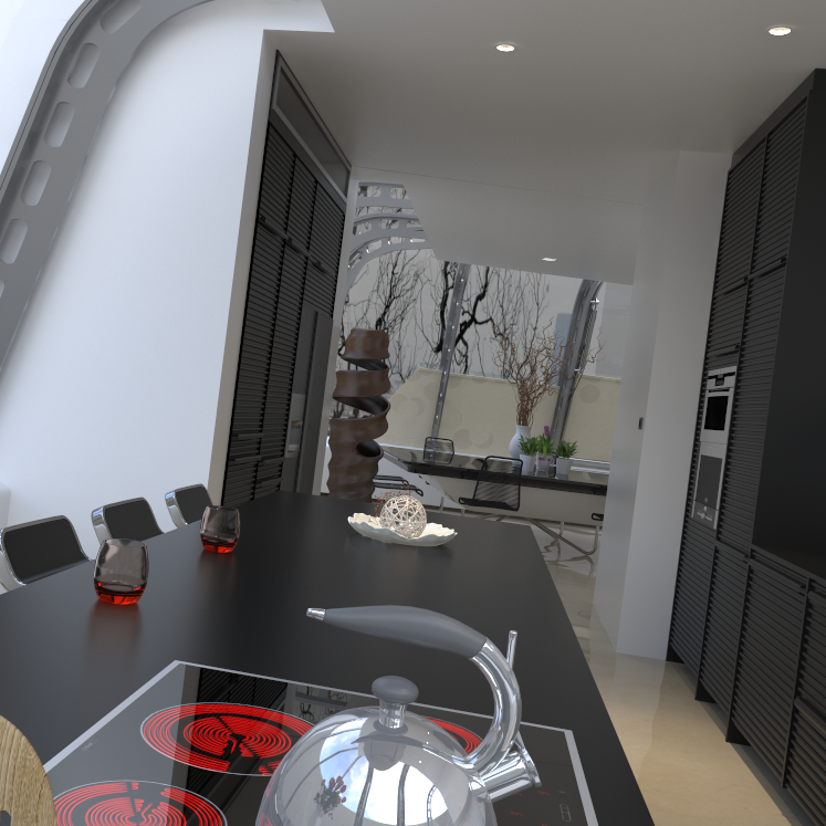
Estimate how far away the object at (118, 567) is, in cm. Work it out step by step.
Opposite edges: (121, 539), (121, 604)
True size ~ 11.7 cm
Size in the image = 604 - 539 = 65 px
Focal length ~ 980 px
Distance = focal length * true size / size in the image = 980 * 11.7 / 65 = 176.4 cm
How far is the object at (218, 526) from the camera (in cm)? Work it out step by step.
Opposite edges: (220, 506), (220, 552)
True size ~ 11.4 cm
Size in the image = 552 - 506 = 46 px
Distance = focal length * true size / size in the image = 980 * 11.4 / 46 = 242.9 cm
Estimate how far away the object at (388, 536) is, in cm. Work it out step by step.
Opposite edges: (347, 519), (455, 534)
True size ~ 33.6 cm
Size in the image = sqrt((455 - 347)**2 + (534 - 519)**2) = 109 px
Distance = focal length * true size / size in the image = 980 * 33.6 / 109 = 302.1 cm
